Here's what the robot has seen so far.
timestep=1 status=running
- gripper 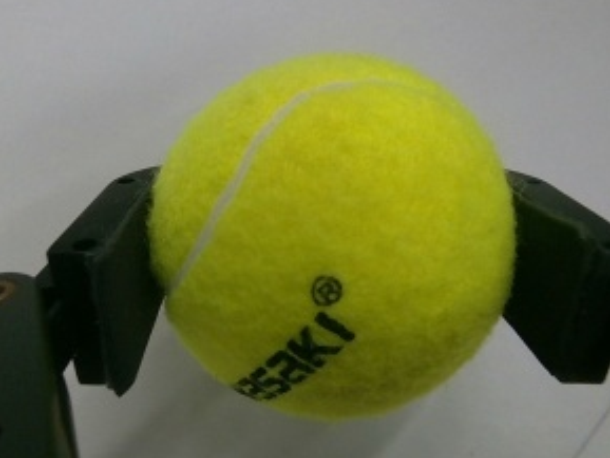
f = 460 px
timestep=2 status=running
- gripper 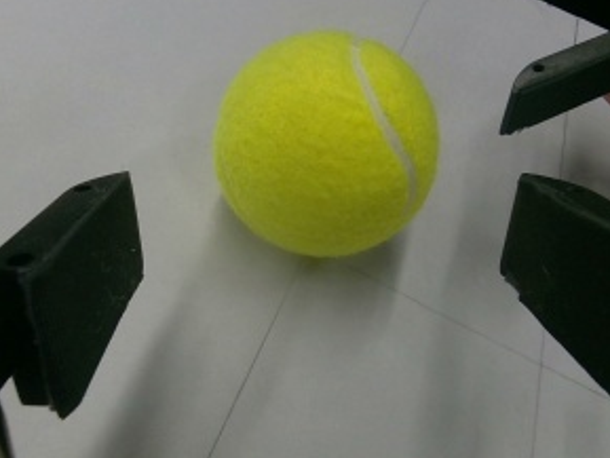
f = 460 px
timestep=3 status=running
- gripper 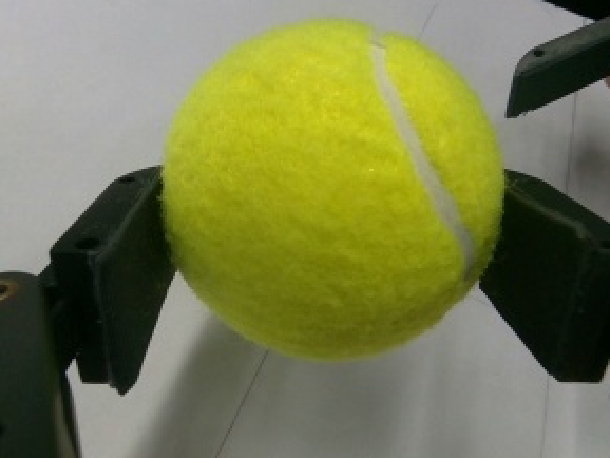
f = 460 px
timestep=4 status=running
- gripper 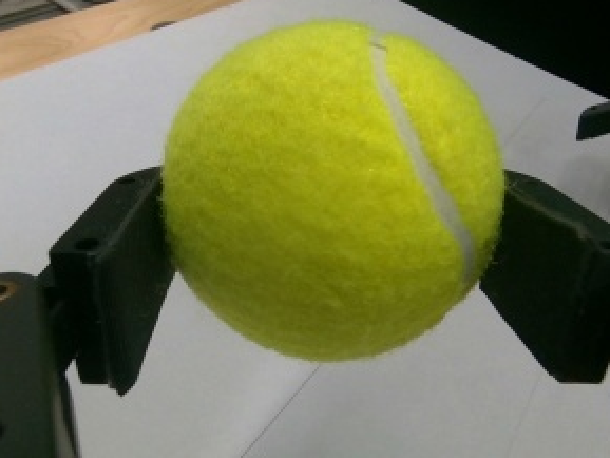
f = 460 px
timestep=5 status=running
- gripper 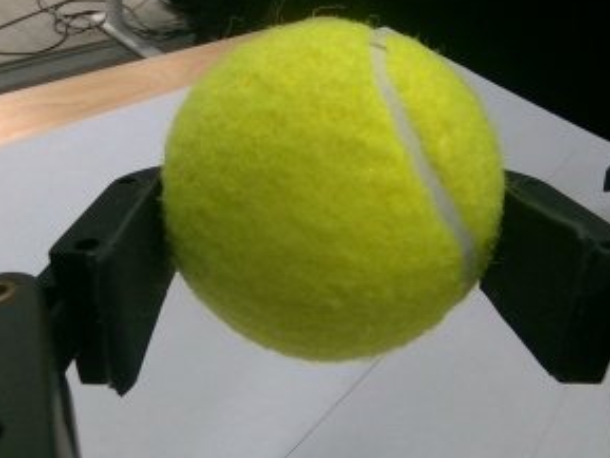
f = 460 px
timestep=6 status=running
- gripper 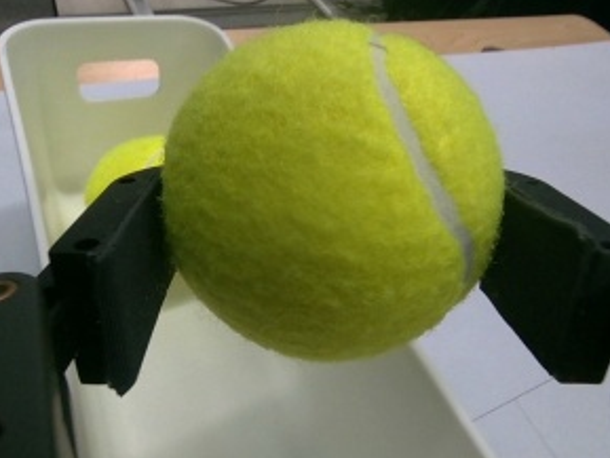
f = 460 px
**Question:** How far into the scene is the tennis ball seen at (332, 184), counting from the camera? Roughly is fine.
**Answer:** about 3 in

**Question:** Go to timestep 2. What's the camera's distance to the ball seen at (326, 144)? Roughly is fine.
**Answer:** about 4 in

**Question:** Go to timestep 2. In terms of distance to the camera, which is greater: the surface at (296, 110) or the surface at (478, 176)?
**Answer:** the surface at (478, 176)

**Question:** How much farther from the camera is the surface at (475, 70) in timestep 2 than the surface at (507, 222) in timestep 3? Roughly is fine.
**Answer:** 6 in

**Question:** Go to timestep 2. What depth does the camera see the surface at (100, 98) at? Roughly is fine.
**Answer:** about 7 in

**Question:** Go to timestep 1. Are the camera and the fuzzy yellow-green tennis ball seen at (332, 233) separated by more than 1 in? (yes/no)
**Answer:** yes

